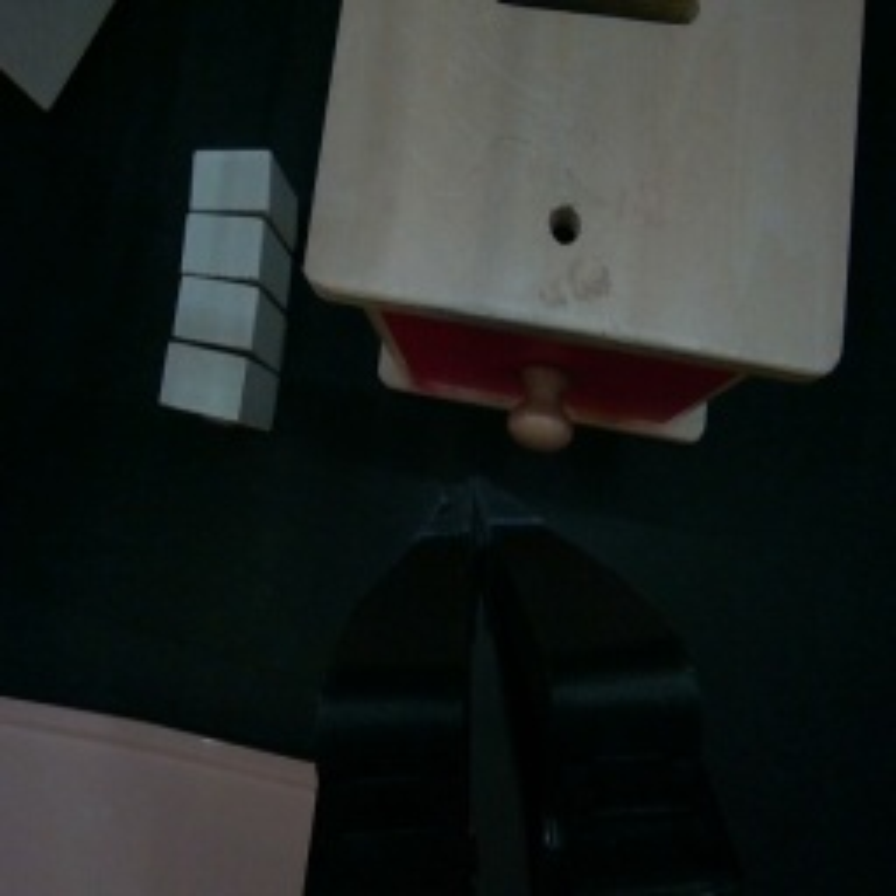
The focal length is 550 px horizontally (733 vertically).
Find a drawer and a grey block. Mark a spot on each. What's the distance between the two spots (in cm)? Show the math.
Drawer: pixel (579, 159), depth ≈ 15.6 cm
Grey block: pixel (232, 292), depth ≈ 24.4 cm
Offset across the image ≈ 13.3 cm
Depth offset = 24.4 − 15.6 = 8.8 cm
Straight-line distance = √(offset across the image² + depth offset²) = √(13.3² + 8.8²) = 15.9 cm
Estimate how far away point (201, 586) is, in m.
0.265
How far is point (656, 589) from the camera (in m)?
0.247
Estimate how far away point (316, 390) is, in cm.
27.0
